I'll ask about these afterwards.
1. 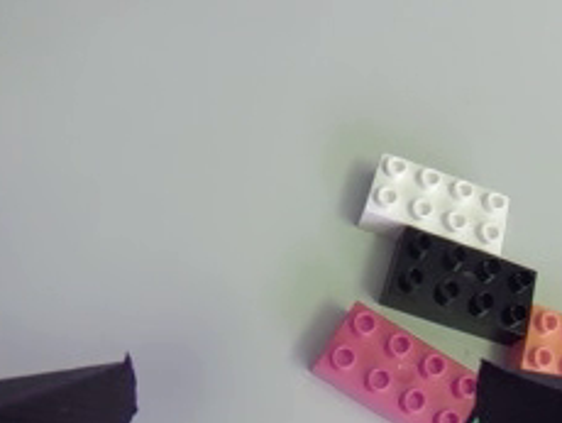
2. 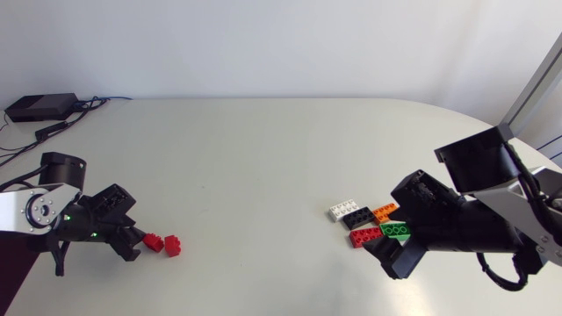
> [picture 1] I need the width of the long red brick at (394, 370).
3.3 cm
